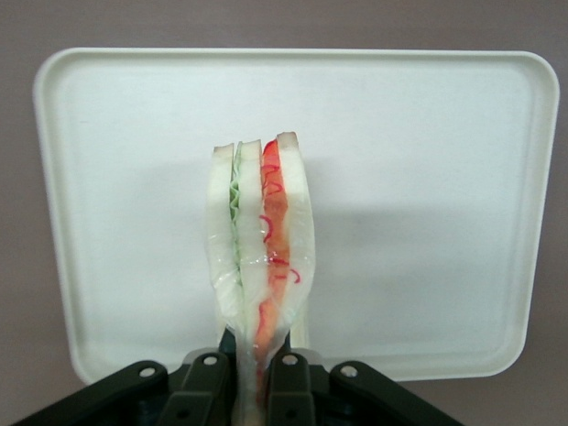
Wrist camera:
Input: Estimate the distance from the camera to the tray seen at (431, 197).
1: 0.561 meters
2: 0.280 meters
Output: 2
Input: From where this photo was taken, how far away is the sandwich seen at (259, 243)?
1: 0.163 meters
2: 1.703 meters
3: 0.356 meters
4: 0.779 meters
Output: 1
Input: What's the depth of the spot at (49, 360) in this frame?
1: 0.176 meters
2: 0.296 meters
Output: 2
